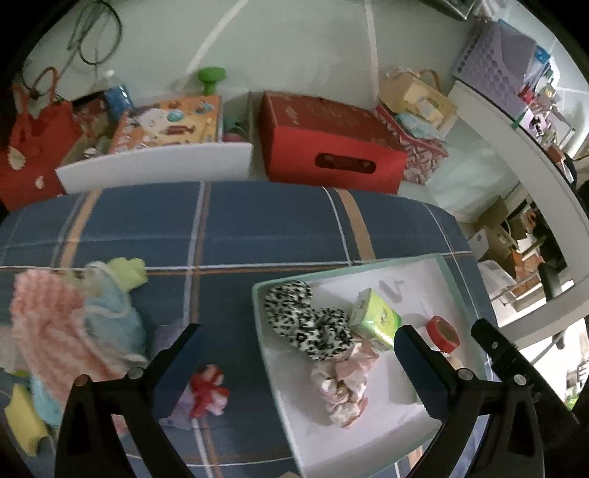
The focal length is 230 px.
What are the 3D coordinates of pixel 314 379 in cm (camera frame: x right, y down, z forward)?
(1.6, 11.7, 19.8)

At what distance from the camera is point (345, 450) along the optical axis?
178 millimetres

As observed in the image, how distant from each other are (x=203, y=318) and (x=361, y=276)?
0.204 m

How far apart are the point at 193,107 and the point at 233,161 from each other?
0.620 ft

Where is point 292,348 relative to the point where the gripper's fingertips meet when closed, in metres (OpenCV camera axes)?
(-0.006, 0.061, 0.098)

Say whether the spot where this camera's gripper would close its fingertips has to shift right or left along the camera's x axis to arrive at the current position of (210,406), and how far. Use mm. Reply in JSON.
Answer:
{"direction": "left", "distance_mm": 79}

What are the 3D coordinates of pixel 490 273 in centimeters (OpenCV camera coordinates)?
(62.9, 4.7, 54.0)

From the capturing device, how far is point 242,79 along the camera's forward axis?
453mm

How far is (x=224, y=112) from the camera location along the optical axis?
511 mm

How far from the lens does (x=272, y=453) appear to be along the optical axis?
166 millimetres

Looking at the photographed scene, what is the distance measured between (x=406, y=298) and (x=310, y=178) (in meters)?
0.309

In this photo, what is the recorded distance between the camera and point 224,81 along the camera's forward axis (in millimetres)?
444

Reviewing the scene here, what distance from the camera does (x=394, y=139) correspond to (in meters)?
0.502

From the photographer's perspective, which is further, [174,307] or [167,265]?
[167,265]

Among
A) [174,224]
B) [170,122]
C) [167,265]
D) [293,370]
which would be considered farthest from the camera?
[170,122]

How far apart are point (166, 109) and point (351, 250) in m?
0.475

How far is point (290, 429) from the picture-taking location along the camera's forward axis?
18.2cm

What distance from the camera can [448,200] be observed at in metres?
1.074

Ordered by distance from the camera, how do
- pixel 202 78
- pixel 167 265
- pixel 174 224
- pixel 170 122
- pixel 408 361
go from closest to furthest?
pixel 408 361, pixel 167 265, pixel 174 224, pixel 170 122, pixel 202 78

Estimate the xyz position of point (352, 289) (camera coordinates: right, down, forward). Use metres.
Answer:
(0.070, 0.039, 0.282)

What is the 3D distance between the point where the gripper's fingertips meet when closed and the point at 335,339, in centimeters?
9.3

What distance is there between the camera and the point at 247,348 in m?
0.220

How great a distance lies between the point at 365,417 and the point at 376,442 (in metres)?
0.040

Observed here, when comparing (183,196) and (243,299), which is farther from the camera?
(183,196)

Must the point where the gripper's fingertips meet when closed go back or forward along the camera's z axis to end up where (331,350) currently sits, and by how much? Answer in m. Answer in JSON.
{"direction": "forward", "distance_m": 0.073}

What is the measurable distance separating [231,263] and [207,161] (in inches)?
7.79

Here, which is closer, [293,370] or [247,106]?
[293,370]
